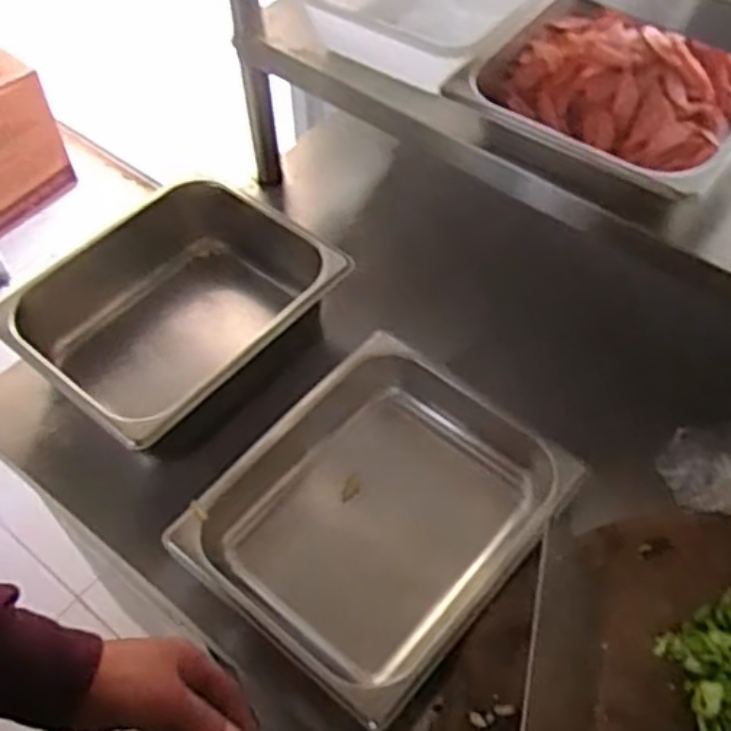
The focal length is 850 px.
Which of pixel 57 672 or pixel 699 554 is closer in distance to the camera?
pixel 57 672

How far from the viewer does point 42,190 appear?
2116mm

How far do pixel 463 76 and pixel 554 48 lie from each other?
0.122 m

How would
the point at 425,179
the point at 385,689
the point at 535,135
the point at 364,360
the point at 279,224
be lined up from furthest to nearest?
the point at 425,179 → the point at 279,224 → the point at 364,360 → the point at 535,135 → the point at 385,689

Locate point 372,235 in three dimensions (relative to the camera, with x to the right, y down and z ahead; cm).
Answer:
(0.9, -18.0, 119.5)

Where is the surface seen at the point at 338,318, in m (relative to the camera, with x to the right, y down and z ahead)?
(-0.039, -0.067, 1.226)

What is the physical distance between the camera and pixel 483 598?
0.742 m

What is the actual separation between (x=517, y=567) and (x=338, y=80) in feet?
1.808

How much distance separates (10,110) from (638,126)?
160.8cm

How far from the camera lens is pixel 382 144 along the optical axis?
3.753 ft

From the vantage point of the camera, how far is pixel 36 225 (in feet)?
7.594

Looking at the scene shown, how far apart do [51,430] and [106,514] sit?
12.4cm

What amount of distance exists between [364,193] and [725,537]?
2.167 ft

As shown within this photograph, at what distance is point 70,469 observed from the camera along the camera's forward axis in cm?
94.6

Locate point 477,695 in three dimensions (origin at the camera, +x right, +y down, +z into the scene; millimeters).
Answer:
(92, 271, 695)

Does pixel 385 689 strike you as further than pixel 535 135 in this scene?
No

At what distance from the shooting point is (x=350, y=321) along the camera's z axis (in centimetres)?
121.9

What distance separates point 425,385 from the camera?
90.6 centimetres

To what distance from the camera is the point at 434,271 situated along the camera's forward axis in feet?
3.844

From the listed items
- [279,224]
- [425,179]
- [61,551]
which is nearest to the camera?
[279,224]

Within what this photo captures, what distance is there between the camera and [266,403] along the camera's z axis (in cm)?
96.4

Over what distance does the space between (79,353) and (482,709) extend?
606 millimetres

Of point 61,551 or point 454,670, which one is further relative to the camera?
point 61,551
